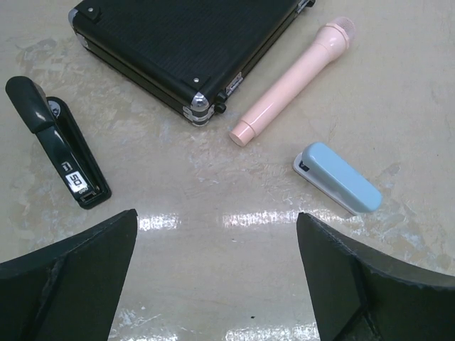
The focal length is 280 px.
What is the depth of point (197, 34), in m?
0.327
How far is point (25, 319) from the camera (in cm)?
6.6
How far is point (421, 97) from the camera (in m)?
0.398
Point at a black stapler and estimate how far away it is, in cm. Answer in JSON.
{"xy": [60, 145], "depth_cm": 29.0}
